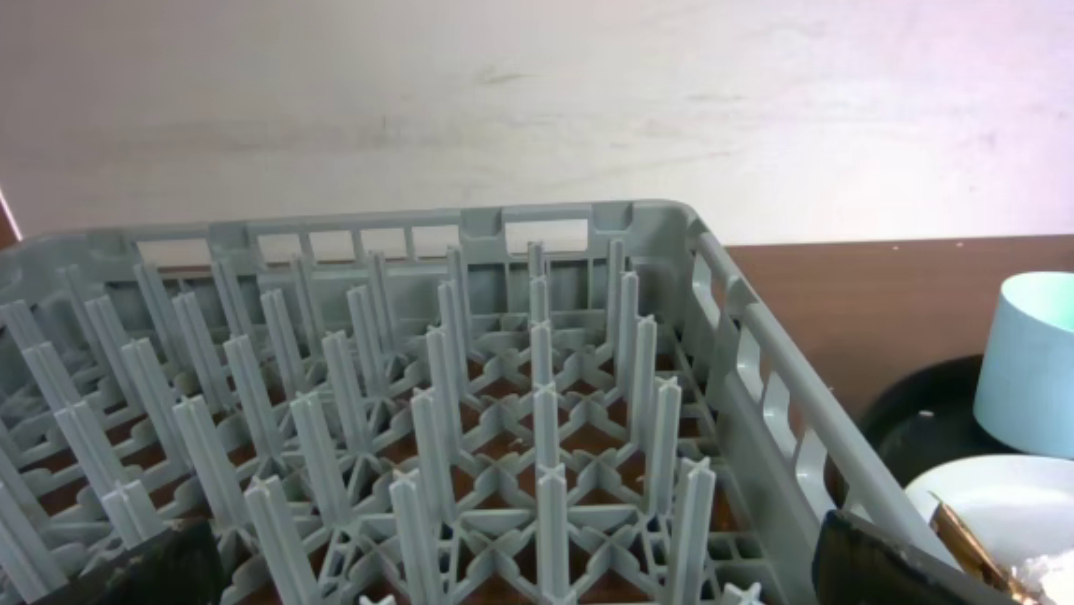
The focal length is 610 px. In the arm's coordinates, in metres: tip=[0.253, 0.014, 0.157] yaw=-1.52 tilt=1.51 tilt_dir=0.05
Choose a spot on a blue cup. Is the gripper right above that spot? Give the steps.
Blue cup: at (1046, 403)
Going straight down, the gripper lands: below the image
Error right in the image ≈ 0.271 m
Error up in the image ≈ 0.188 m
Image right, in the arm's axes = (cos(yaw), sin(yaw)) = (cos(-1.52), sin(-1.52)) = (0.051, -0.999)
Image up, in the arm's axes = (-sin(yaw), cos(yaw)) = (0.999, 0.051)
Move = error right * image right + error up * image up = 0.271 * (0.051, -0.999) + 0.188 * (0.999, 0.051) = (0.202, -0.261) m
New position = tip + move = (0.253, 0.014) + (0.202, -0.261) = (0.455, -0.247) m
Length of the move = sqrt(0.202^2 + (-0.261)^2) = 0.330 m
Lined up (within 0.02 m)? 0.330 >= 0.02, so no
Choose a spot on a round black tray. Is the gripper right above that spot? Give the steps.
Round black tray: at (921, 427)
Going straight down, the gripper lands: below the image
Error right in the image ≈ 0.230 m
Error up in the image ≈ 0.215 m
Image right, in the arm's axes = (cos(yaw), sin(yaw)) = (cos(-1.52), sin(-1.52)) = (0.051, -0.999)
Image up, in the arm's axes = (-sin(yaw), cos(yaw)) = (0.999, 0.051)
Move = error right * image right + error up * image up = 0.230 * (0.051, -0.999) + 0.215 * (0.999, 0.051) = (0.227, -0.219) m
New position = tip + move = (0.253, 0.014) + (0.227, -0.219) = (0.480, -0.205) m
Length of the move = sqrt(0.227^2 + (-0.219)^2) = 0.315 m
Lined up (within 0.02 m)? 0.315 >= 0.02, so no
